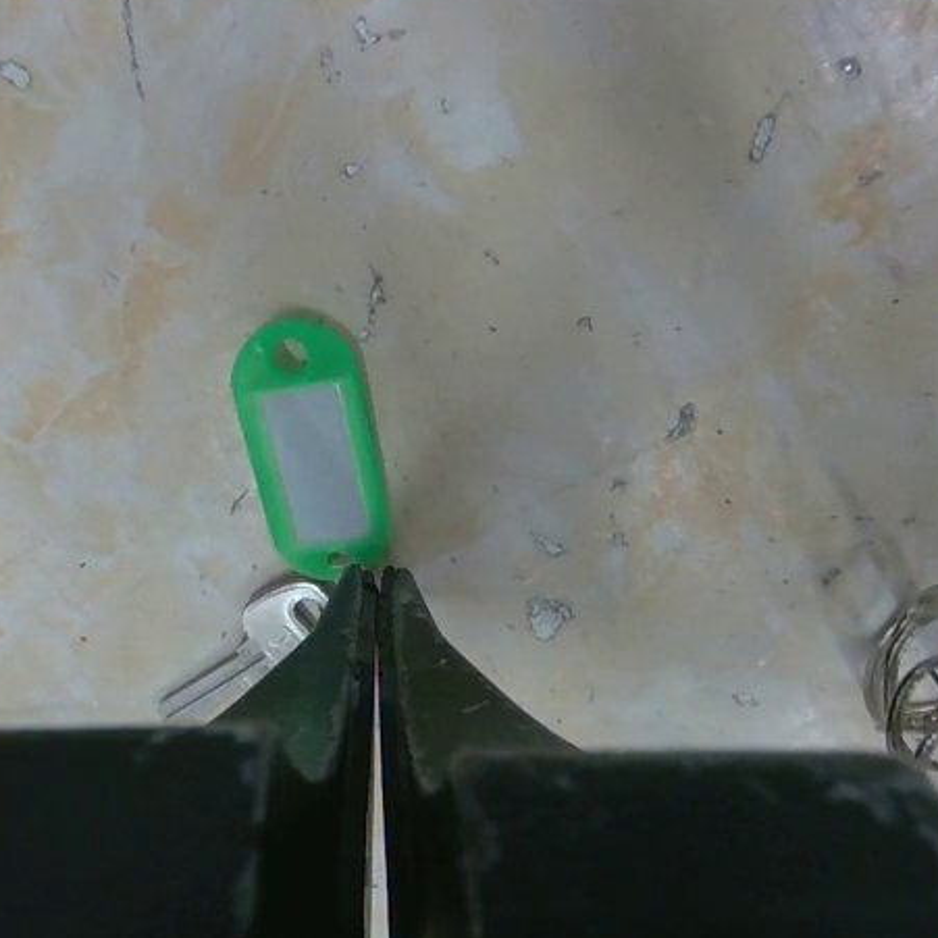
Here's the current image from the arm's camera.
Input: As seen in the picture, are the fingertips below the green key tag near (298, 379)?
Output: yes
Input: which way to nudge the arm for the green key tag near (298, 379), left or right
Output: left
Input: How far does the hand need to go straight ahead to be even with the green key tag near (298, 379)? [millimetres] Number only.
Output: 22
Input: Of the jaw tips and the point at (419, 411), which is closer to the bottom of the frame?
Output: the jaw tips
